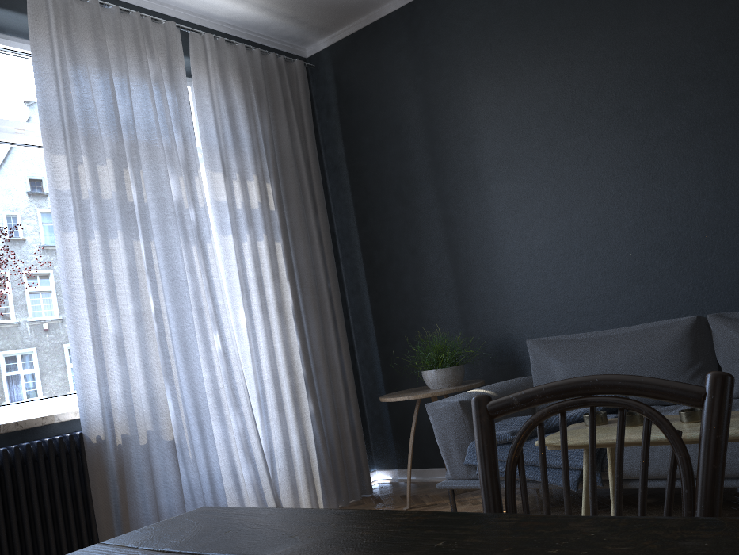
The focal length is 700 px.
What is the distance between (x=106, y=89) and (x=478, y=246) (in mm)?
2164

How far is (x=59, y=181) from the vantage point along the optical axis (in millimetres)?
3137

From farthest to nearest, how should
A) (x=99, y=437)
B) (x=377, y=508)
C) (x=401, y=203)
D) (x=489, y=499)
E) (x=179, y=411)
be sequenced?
1. (x=401, y=203)
2. (x=377, y=508)
3. (x=179, y=411)
4. (x=99, y=437)
5. (x=489, y=499)

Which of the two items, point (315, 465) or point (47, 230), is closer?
point (47, 230)

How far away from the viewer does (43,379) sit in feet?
10.9

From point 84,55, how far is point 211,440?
1.93 meters

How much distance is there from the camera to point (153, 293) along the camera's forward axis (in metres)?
3.35

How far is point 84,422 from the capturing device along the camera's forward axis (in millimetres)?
3024

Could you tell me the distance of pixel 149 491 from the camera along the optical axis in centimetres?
313

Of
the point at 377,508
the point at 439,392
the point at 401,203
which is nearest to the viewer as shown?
the point at 439,392

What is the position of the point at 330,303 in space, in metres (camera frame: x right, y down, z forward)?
(-0.24, 0.16, 4.30)

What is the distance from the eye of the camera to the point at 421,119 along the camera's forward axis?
4.36 meters

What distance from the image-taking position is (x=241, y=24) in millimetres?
4424

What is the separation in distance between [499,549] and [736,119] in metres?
3.29

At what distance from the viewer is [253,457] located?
11.7ft

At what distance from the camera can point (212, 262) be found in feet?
12.0

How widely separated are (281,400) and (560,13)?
257 cm

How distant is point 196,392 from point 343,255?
1676 millimetres

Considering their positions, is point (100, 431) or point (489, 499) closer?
point (489, 499)

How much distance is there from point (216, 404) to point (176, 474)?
41 cm

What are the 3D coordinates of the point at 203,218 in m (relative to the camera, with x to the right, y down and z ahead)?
(-0.87, -0.31, 3.67)

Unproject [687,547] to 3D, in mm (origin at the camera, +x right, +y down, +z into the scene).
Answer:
(222, 188, 484)

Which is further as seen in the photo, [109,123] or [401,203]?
[401,203]
